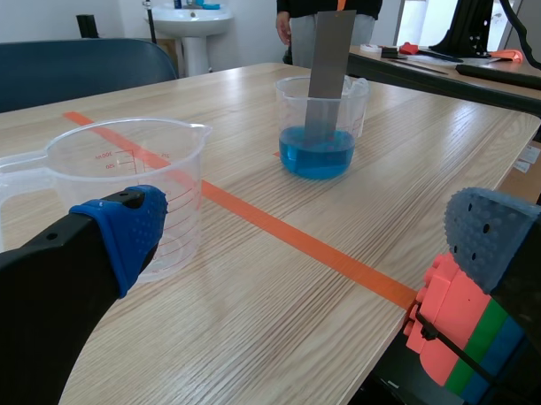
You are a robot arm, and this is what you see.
Between the spot at pixel 400,71 and the metal plate @ 331,59, the distance is 76.4 centimeters.
The spot at pixel 55,202 lies at a distance from the spot at pixel 31,79 of about 41.2 centimeters.
Seen from the camera, the metal plate @ 331,59 lies at a depth of 32.1 centimeters.
The spot at pixel 504,328 sits 16.0 centimeters from the camera.
